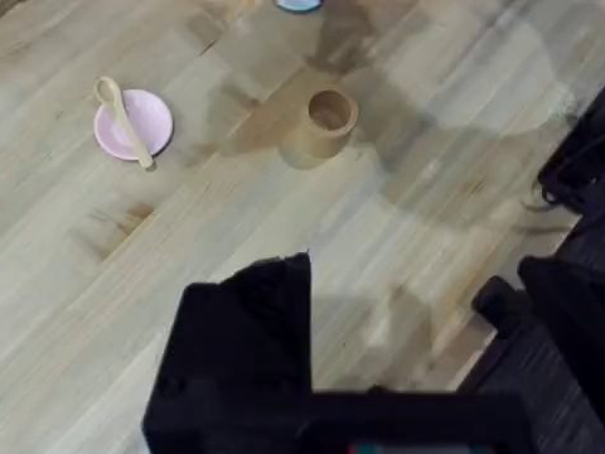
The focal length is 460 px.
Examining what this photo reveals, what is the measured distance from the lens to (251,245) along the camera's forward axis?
18.98 inches

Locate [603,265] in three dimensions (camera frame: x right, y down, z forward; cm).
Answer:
(86.9, 11.1, 130.8)

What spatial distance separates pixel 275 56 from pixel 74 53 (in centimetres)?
22.0

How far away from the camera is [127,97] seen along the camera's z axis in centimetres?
49.6

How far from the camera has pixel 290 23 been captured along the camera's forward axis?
1.779 feet

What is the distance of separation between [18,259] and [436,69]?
0.50m

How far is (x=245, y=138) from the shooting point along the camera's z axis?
50.7 cm

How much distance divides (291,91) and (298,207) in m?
0.14

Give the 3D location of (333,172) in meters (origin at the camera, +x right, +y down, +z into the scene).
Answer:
(0.034, -0.061, 0.508)

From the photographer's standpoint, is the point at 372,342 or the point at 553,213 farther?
the point at 553,213

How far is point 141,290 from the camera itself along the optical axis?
0.46 meters

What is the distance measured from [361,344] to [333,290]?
6.2 cm

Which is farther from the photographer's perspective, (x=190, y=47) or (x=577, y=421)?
(x=577, y=421)

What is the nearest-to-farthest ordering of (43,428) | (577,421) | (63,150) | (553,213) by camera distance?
(43,428), (63,150), (553,213), (577,421)

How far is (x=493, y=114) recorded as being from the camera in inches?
21.33

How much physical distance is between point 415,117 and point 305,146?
0.454 ft

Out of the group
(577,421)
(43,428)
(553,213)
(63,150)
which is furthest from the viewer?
(577,421)

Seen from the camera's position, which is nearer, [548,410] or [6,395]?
[6,395]

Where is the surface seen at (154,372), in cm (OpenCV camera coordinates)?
(-14.3, 14.1, 44.7)

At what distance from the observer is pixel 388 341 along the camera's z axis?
47.4cm

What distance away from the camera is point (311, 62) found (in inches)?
21.03

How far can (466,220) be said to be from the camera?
511mm

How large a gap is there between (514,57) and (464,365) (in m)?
0.37
